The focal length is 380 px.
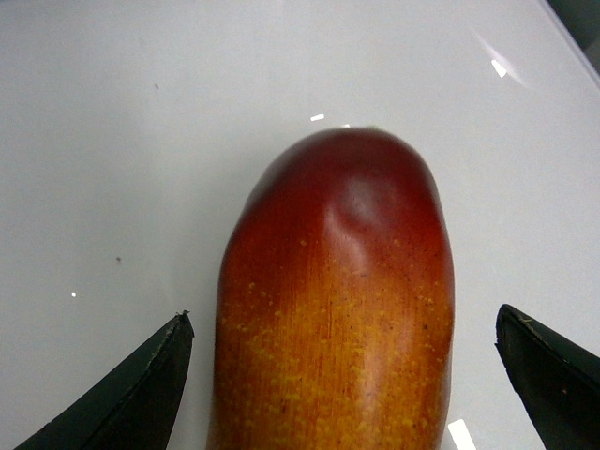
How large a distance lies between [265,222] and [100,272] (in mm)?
72

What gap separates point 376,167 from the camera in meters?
0.09

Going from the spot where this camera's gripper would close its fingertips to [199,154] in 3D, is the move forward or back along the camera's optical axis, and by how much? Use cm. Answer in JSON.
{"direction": "forward", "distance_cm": 3.9}

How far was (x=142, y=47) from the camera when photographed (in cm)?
14.7

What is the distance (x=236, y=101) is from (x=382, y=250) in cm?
9.8

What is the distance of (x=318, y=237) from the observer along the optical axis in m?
0.08

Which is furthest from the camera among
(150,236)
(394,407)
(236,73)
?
(236,73)

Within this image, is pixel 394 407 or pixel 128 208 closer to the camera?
pixel 394 407

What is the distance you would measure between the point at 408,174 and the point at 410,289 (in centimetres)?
2.8

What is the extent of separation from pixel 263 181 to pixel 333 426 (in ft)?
0.19

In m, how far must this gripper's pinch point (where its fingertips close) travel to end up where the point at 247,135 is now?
0.08

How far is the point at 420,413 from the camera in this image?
0.249ft

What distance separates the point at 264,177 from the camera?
0.10 m

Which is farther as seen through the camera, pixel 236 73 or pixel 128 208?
pixel 236 73

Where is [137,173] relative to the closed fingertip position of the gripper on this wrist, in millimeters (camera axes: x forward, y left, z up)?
(34, 70, 44)

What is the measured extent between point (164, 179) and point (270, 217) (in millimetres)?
68

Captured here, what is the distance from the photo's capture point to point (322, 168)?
0.285ft

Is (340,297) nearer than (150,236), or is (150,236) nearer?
(340,297)

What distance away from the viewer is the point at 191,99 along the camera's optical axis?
0.14 metres

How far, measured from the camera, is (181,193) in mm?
134

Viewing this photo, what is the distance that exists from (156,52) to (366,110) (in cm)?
8.7

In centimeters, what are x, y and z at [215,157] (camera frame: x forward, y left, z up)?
(14.0, 3.5, 2.8)

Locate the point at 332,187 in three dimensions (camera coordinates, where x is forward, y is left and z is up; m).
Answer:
(0.083, -0.005, 0.010)

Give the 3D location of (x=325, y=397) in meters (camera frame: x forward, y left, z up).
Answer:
(0.070, -0.003, -0.031)

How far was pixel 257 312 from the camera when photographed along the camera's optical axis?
0.08 meters

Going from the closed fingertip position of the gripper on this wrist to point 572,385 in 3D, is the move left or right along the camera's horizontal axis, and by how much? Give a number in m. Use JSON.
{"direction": "right", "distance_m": 0.043}

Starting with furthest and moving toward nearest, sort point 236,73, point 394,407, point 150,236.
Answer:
point 236,73 → point 150,236 → point 394,407
